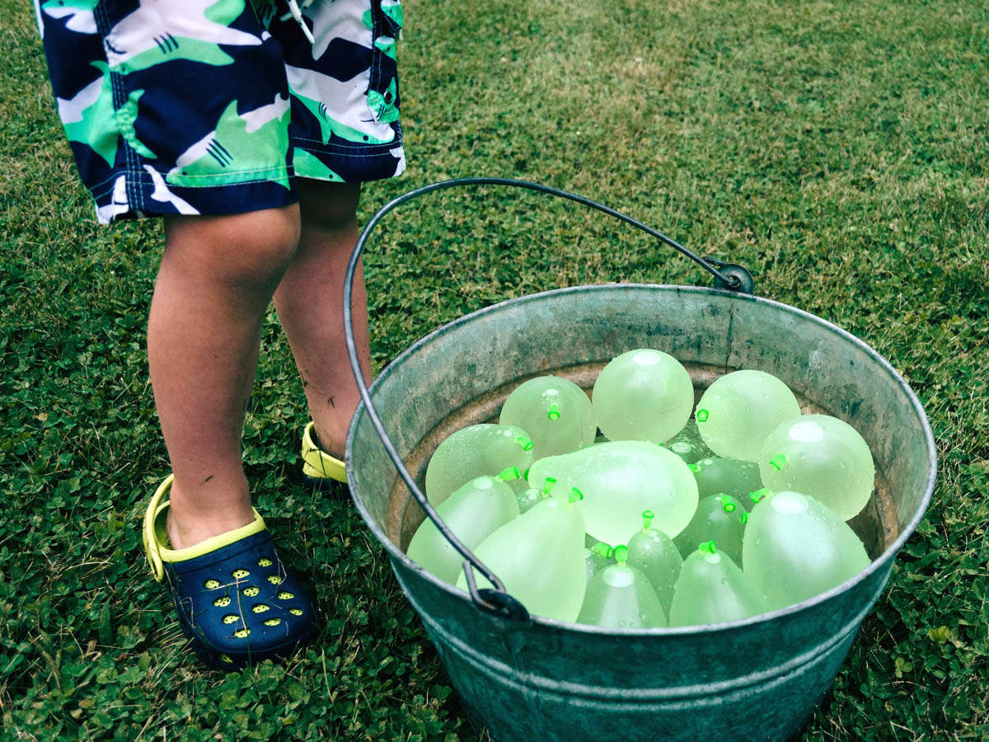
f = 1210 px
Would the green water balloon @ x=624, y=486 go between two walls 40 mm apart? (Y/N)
N

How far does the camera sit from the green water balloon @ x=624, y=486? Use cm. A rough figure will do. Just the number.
66

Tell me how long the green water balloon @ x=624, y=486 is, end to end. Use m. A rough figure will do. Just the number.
0.09

